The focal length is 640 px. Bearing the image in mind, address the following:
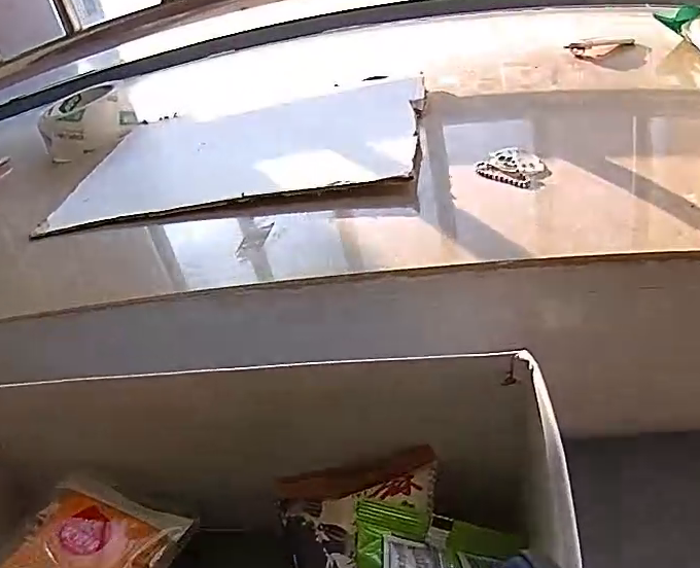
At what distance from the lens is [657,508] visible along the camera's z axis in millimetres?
291

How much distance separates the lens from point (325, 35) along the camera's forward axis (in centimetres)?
73.5

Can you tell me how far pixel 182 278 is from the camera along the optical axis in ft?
1.068

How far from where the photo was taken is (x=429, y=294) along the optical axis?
29.6cm

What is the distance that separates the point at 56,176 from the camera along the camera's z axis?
0.524 meters

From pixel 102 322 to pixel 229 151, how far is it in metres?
0.177

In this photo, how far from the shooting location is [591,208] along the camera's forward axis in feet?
1.026

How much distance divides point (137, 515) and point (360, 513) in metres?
0.108

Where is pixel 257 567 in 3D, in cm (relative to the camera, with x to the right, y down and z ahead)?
(-4.4, 14.4, 29.7)

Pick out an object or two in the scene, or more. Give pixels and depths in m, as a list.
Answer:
- orange-labelled bun [79, 552]: 0.243 m

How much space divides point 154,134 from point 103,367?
26.9 centimetres

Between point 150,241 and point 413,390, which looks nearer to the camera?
point 413,390

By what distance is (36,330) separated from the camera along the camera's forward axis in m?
0.330

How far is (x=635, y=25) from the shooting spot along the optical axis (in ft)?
1.981

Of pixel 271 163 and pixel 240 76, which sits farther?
pixel 240 76

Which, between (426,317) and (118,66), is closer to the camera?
(426,317)

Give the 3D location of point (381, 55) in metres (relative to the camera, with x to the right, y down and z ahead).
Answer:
(0.038, -0.231, 0.611)

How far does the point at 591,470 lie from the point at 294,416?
0.175m
